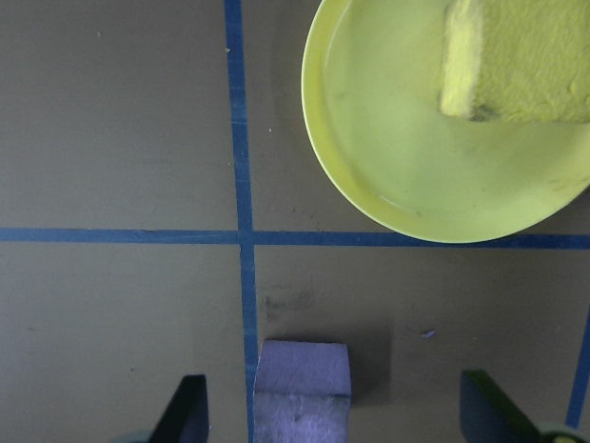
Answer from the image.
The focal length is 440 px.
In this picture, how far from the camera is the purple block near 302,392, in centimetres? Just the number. 26.6
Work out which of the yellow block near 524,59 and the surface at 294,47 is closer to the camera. yellow block near 524,59
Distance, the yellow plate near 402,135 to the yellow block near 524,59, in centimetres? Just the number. 8.3
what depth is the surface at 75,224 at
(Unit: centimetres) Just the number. 30.5
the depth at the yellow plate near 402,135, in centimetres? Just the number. 26.7
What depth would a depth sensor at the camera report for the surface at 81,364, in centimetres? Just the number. 34.0
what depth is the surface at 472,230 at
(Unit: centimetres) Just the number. 27.1
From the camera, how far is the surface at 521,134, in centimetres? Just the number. 26.1
